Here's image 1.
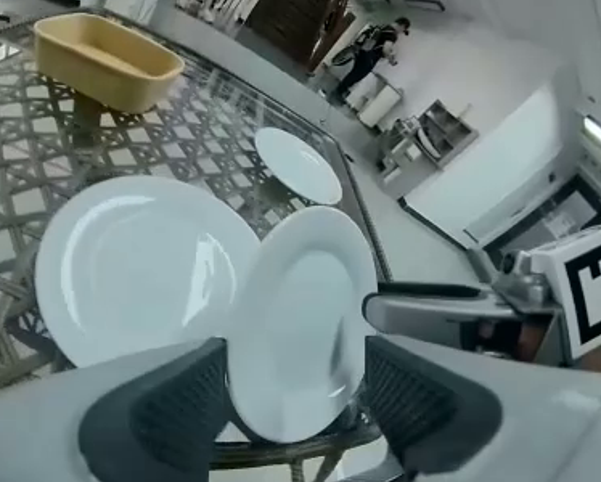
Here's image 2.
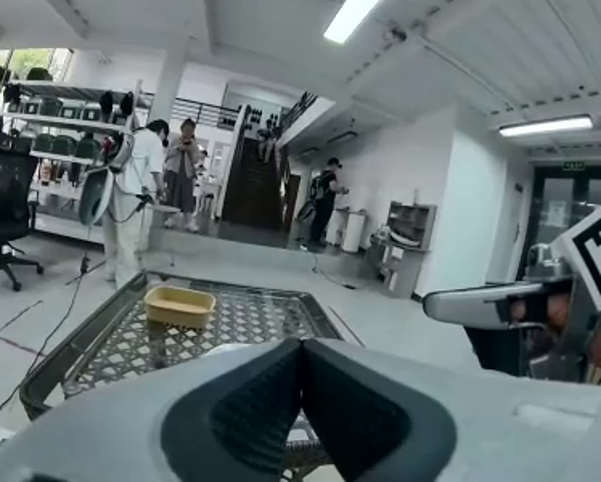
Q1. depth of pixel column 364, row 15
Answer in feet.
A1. around 4.4 ft

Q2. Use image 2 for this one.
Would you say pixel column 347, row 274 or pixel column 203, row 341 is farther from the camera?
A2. pixel column 347, row 274

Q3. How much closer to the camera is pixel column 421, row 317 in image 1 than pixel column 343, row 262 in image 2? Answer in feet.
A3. 11.9 ft

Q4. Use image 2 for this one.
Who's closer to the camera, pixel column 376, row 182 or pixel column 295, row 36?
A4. pixel column 295, row 36

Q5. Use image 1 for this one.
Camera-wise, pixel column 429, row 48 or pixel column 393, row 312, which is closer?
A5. pixel column 393, row 312

